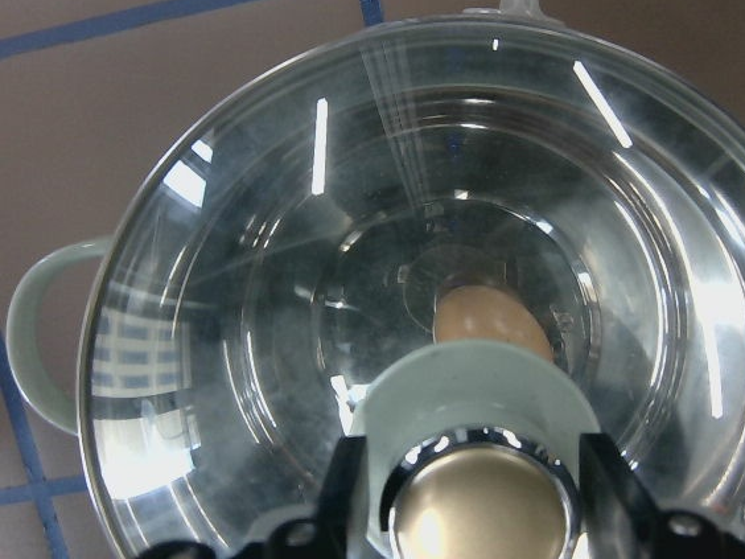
Judging by the wrist camera, the tool tip reaches alignment with the tan egg at (470,311) by moving up.
To be level with the tan egg at (470,311), the gripper must still advance 11.2 centimetres.
